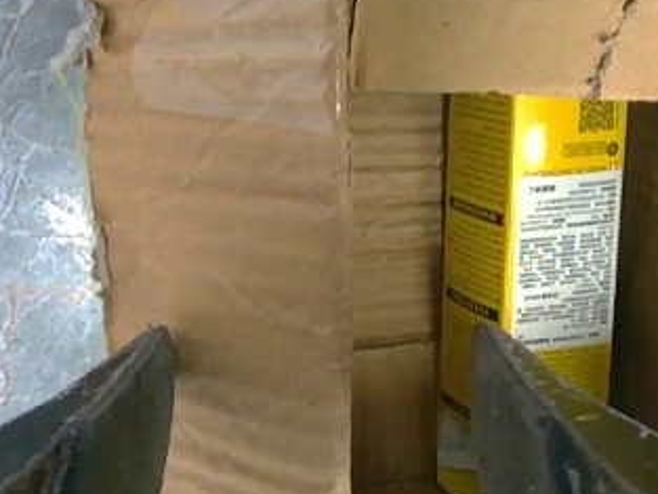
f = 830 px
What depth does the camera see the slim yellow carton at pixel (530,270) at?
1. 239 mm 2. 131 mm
1. 239 mm

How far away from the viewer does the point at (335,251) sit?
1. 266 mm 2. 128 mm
2. 128 mm

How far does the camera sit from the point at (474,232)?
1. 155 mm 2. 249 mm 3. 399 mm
2. 249 mm

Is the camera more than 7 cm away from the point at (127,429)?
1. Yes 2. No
1. Yes

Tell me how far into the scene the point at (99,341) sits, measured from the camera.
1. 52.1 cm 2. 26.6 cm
2. 26.6 cm

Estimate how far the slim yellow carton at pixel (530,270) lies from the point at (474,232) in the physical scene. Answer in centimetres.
2.1 cm.

